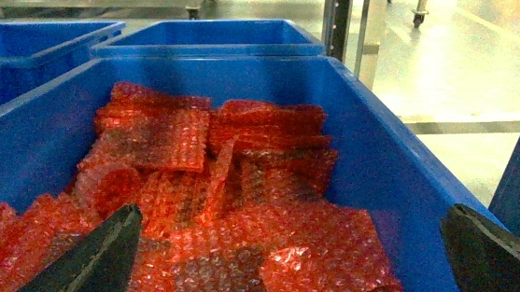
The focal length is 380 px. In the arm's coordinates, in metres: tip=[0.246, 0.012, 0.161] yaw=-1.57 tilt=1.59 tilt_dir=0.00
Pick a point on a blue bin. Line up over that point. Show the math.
Blue bin: at (387, 170)
Where the gripper would land: below the image
Gap right in the image ≈ 0.090 m
Gap up in the image ≈ 0.160 m
Image right, in the arm's axes = (cos(yaw), sin(yaw)) = (cos(-1.57), sin(-1.57)) = (0.001, -1.000)
Image up, in the arm's axes = (-sin(yaw), cos(yaw)) = (1.000, 0.001)
Move = gap right * image right + gap up * image up = 0.090 * (0.001, -1.000) + 0.160 * (1.000, 0.001) = (0.160, -0.090) m
New position = tip + move = (0.246, 0.012) + (0.160, -0.090) = (0.406, -0.078) m
Distance to move = sqrt(0.160^2 + (-0.090)^2) = 0.184 m
Already lined up (within 0.02 m)? 0.184 >= 0.02, so no
